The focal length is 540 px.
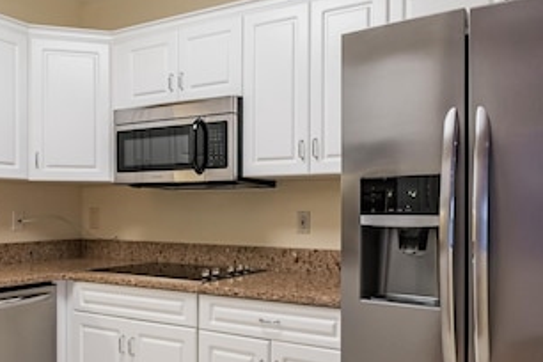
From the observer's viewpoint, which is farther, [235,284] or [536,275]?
[235,284]

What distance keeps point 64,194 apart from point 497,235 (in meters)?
2.94

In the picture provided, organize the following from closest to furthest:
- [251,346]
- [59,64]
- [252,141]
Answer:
[251,346], [252,141], [59,64]

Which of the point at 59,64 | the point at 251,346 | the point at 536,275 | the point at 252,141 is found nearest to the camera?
the point at 536,275

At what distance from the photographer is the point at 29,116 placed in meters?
2.98

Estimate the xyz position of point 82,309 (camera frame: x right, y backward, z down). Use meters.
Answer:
(-0.94, -2.65, 0.65)

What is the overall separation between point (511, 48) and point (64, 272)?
228 centimetres

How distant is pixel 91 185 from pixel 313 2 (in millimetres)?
2030

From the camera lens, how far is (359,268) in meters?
1.72

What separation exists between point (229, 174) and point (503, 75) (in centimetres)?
139

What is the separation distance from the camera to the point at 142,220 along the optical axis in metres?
3.40

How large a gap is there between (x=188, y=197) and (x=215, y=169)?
26.1 inches

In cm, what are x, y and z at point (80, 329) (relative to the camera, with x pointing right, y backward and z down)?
(-96, -265, 75)

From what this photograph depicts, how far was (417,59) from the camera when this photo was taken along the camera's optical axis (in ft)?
5.44

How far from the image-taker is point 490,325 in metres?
1.45

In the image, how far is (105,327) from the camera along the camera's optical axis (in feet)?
8.43

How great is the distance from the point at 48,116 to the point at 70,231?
37.1 inches

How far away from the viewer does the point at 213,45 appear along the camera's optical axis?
2.72 metres

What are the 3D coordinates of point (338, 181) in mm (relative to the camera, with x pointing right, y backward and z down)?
(334, -2699, 12)

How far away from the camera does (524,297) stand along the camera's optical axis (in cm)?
143

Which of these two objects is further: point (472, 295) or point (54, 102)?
point (54, 102)

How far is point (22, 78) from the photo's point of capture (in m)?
2.96

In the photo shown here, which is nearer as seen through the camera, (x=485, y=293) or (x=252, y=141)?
(x=485, y=293)
